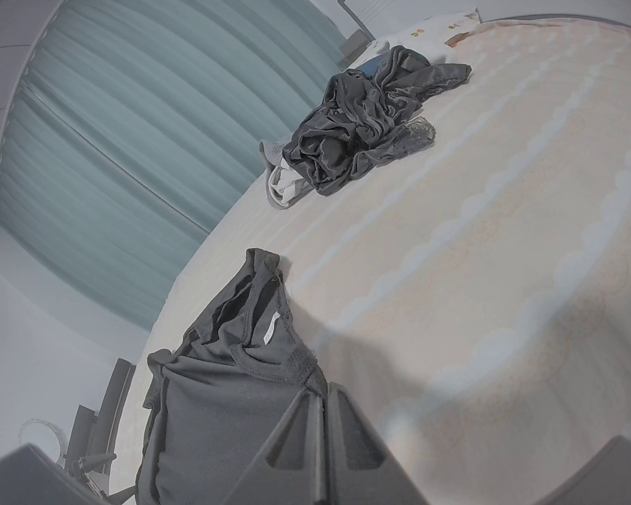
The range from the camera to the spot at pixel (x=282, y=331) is 17 cm.
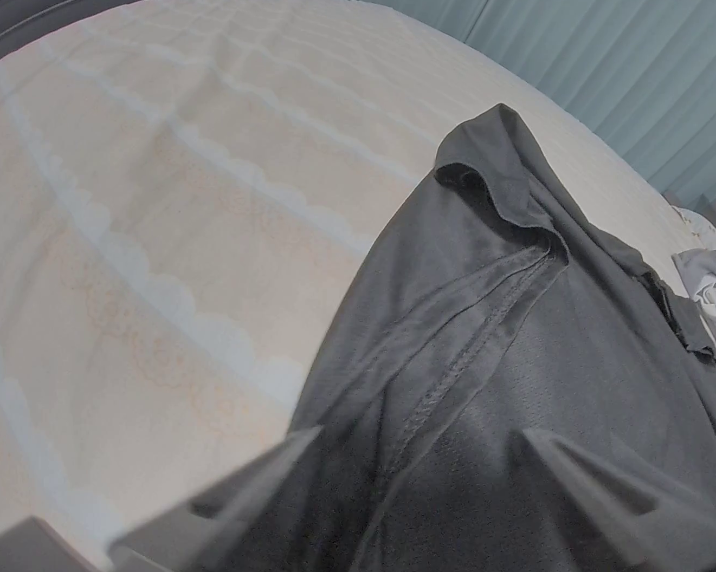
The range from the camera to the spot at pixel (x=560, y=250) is 17 cm.
